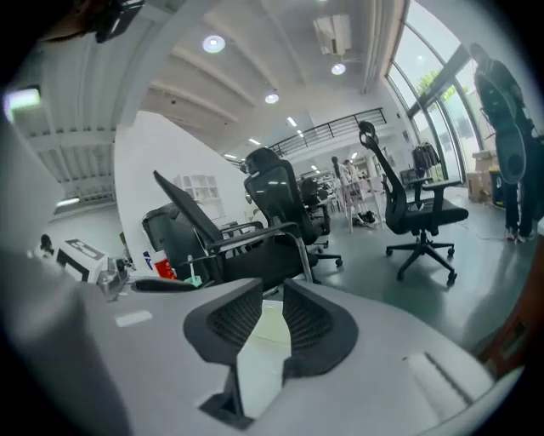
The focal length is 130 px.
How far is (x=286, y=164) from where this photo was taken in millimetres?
773

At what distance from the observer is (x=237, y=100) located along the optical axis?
4.519 meters

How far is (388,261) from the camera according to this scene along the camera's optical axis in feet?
2.765

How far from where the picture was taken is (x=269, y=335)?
0.213 m

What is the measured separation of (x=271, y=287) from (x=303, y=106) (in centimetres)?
658.9

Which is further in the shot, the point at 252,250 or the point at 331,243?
the point at 331,243

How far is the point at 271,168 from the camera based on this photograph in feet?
2.713

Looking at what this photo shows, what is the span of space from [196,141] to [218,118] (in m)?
3.685

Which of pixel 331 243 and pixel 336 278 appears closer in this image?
pixel 336 278

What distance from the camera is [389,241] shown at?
1120mm

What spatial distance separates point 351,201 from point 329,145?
4.099 meters

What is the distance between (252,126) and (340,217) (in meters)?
5.898

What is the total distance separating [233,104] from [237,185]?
4208 mm

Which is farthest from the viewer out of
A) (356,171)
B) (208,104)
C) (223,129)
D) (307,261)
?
(223,129)

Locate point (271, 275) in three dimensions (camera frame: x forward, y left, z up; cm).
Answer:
(51.8, 1.2, -25.5)

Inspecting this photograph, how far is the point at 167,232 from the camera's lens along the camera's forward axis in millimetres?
1054

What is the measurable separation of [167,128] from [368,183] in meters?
4.086

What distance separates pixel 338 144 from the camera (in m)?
4.462

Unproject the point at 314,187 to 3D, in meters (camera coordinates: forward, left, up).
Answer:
(2.959, -0.973, 0.670)

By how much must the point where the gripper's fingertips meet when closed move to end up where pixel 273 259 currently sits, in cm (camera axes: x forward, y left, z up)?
(58.2, -0.1, -18.8)

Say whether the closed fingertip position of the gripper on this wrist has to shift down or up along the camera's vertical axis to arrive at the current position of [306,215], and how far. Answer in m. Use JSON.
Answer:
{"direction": "up", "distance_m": 0.058}

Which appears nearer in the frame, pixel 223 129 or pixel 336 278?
pixel 336 278

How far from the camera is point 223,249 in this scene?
0.403 meters

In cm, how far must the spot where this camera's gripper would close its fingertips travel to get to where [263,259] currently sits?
64.4

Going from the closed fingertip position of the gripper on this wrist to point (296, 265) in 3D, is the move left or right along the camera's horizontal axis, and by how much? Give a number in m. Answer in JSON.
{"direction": "right", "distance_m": 0.105}

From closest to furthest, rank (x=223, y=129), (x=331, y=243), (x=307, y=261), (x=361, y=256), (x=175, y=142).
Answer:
(x=307, y=261)
(x=361, y=256)
(x=331, y=243)
(x=175, y=142)
(x=223, y=129)

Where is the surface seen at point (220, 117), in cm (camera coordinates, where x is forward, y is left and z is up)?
(513.1, 264.6, 480.7)
